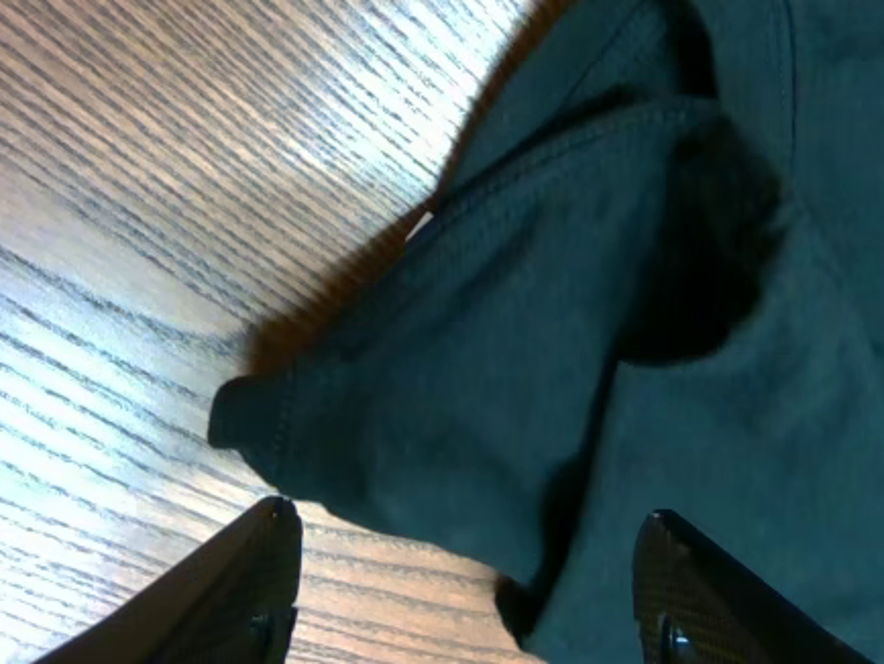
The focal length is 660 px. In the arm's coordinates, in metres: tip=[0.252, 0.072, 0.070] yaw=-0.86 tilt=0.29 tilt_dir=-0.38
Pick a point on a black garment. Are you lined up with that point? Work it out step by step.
Black garment: pixel (744, 310)
Spot straight below the gripper: (399, 359)
Error right in the image: about 0.085 m
Error up in the image: about 0.008 m
Image right, in the arm's axes = (cos(yaw), sin(yaw)) = (cos(-0.86), sin(-0.86)) = (0.652, -0.758)
Image up, in the arm's axes = (-sin(yaw), cos(yaw)) = (0.758, 0.652)
Move = error right * image right + error up * image up = 0.085 * (0.652, -0.758) + 0.008 * (0.758, 0.652) = (0.061, -0.059) m
Target = tip + move = (0.252, 0.072) + (0.061, -0.059) = (0.313, 0.013) m
Distance to move = sqrt(0.061^2 + (-0.059)^2) = 0.085 m
Lined up (within 0.02 m)? 0.085 >= 0.02, so no
